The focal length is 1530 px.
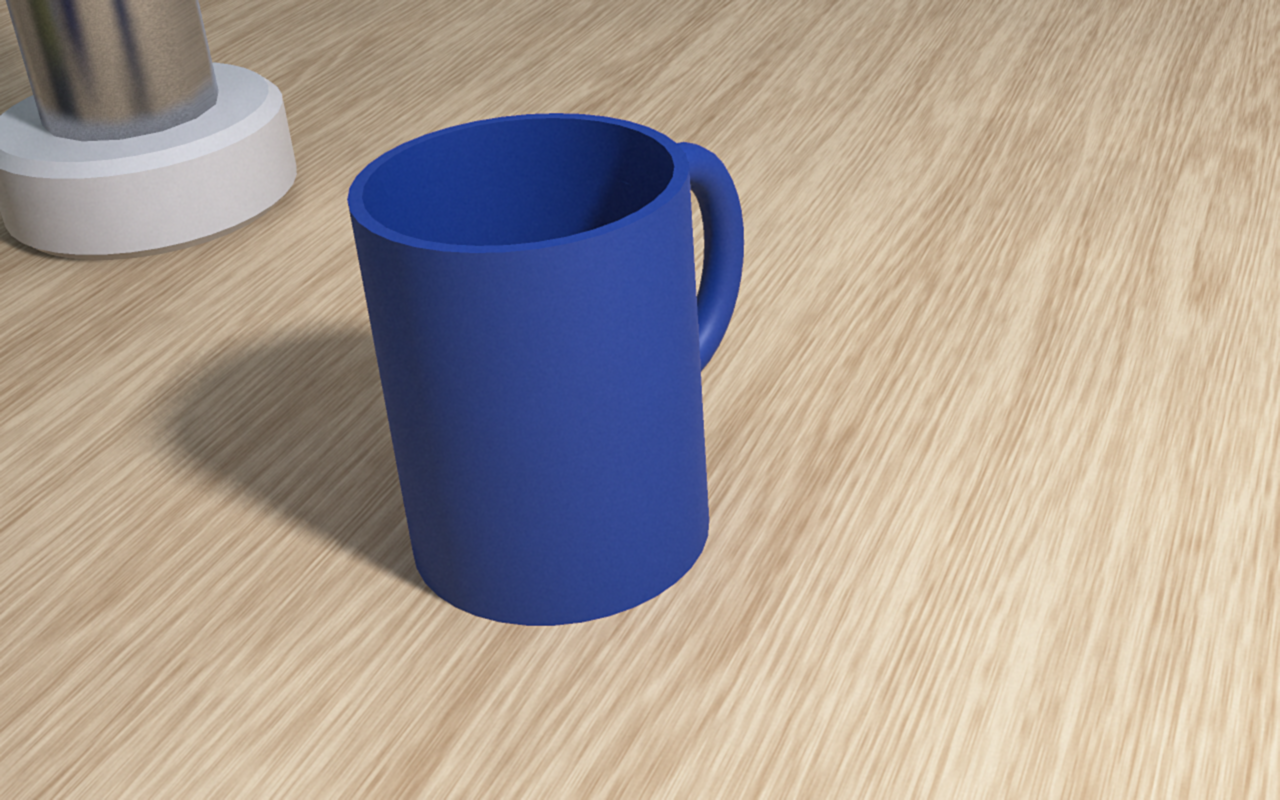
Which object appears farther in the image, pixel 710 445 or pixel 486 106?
pixel 486 106

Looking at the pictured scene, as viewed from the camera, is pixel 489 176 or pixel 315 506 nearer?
pixel 489 176

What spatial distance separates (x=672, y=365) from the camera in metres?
0.32

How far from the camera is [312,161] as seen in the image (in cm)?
56.7

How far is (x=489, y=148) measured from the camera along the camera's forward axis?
343 mm

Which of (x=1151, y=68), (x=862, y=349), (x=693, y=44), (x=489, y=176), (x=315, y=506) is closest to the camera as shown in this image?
(x=489, y=176)

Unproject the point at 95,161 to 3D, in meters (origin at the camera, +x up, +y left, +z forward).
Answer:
(0.076, 0.174, 0.488)

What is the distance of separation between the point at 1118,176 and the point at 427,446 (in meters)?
0.29

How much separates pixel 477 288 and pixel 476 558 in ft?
0.22

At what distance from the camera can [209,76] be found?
0.52 metres

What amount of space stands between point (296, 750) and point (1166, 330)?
25.8 centimetres

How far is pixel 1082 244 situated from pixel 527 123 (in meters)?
0.20

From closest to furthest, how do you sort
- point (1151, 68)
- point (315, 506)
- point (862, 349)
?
point (315, 506) → point (862, 349) → point (1151, 68)

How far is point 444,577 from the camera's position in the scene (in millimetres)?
336

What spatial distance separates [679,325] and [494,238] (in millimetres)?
62

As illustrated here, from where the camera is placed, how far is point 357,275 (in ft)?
1.59

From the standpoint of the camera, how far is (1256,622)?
0.32 m

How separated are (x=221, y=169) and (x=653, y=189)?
0.22 metres

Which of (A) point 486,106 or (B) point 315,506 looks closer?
(B) point 315,506

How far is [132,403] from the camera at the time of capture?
1.394ft

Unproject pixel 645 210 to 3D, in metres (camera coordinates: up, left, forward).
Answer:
(0.037, -0.001, 0.295)

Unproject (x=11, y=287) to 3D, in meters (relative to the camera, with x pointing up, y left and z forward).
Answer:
(0.036, 0.203, 0.494)

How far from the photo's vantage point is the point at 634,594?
33.2cm
